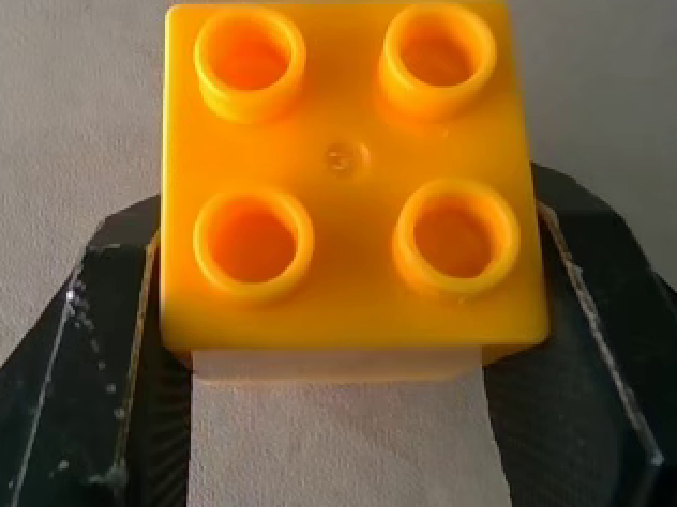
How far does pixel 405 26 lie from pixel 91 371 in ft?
0.134

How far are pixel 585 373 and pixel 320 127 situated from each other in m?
0.030

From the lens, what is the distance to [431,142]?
77 millimetres

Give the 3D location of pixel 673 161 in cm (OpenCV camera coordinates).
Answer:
(4.0, -1.1, 10.6)

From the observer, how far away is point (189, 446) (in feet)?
0.298

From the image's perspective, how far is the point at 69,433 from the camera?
62 millimetres

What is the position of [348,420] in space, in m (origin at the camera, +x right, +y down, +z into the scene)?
(0.001, 0.017, 0.092)

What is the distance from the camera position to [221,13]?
75 mm

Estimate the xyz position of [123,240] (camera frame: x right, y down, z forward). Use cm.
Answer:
(-2.1, -0.1, 8.1)

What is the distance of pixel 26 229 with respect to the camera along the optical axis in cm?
10.8

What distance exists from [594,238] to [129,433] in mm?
43

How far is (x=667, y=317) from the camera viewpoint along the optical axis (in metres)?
0.070

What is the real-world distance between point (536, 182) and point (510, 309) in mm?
19

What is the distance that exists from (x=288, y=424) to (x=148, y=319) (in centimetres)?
2.5

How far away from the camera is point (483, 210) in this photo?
0.074 metres

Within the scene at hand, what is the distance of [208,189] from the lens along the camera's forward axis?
0.075 metres

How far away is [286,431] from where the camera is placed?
9.1 centimetres
